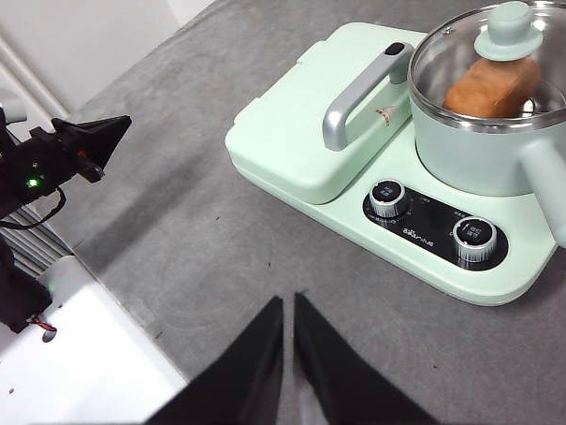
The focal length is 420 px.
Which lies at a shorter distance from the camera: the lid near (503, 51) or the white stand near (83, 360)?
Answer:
The lid.
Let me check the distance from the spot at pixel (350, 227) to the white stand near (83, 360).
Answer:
33.6 centimetres.
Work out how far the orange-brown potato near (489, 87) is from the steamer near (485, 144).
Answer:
5.5 centimetres.
